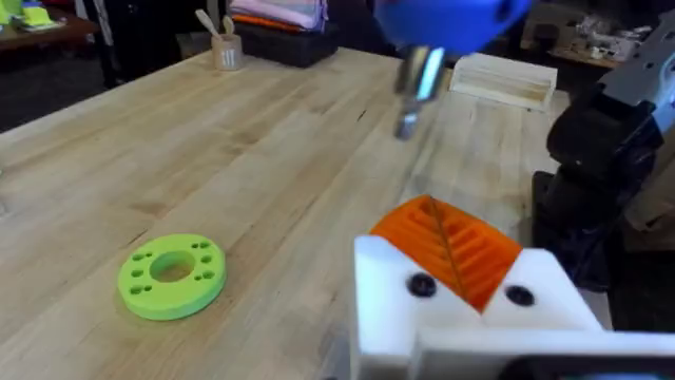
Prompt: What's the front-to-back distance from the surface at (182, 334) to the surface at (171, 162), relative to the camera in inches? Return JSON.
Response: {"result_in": 7.7}

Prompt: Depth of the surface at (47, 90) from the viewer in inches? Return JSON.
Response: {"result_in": 98.3}

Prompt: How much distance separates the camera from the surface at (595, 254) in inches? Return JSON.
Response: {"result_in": 15.7}

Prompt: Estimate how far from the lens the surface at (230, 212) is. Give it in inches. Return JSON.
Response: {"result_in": 17.0}

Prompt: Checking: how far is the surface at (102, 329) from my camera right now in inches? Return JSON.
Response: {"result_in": 12.1}

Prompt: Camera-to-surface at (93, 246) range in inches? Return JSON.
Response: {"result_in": 14.9}

